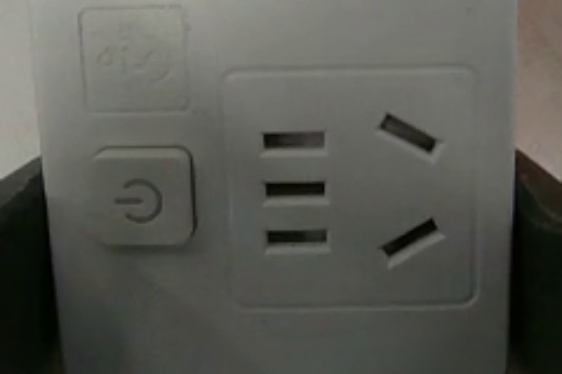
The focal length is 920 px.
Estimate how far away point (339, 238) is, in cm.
11.5
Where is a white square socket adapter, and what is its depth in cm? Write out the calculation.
Position in the image: (276, 104)
Endpoints: (43, 165), (513, 158)
Apparent size = √((513 − 43)² + (165 − 158)²) = 470 px
Real size ≈ 5.7 cm
Depth = focal length × real size ÷ apparent size = 920 × 5.7 ÷ 470 = 11.2 cm
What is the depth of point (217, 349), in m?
0.117
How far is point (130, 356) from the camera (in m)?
0.117
